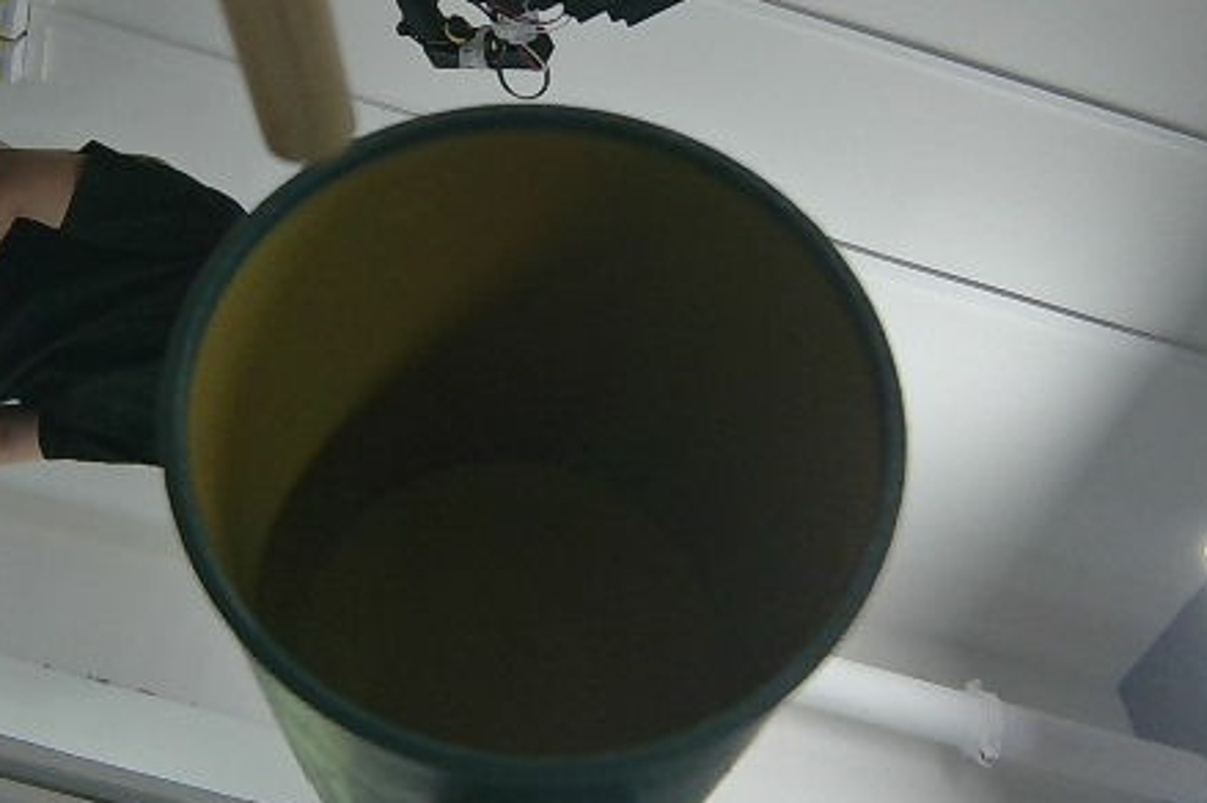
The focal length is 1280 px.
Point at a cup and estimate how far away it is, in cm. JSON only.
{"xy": [551, 631], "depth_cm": 18.6}
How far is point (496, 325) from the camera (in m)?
0.18
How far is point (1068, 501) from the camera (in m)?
2.74
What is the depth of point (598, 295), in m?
0.17
